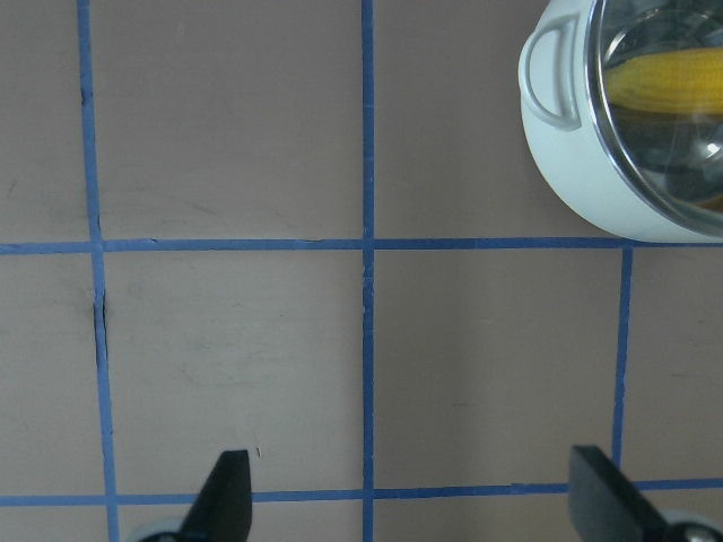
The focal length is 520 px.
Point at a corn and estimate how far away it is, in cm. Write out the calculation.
Pixel: (679, 81)
Edges: (663, 53), (663, 112)
Apparent size = 112 - 53 = 59 px
Physical size ≈ 4.2 cm
Distance = focal length · physical size / apparent size = 520 · 4.2 / 59 = 37.0 cm
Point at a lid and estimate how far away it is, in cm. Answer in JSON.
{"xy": [653, 59], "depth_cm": 38.5}
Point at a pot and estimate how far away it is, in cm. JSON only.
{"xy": [630, 157], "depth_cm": 33.9}
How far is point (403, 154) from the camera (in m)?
0.46
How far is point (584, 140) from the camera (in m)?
0.36
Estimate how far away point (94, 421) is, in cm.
47.5
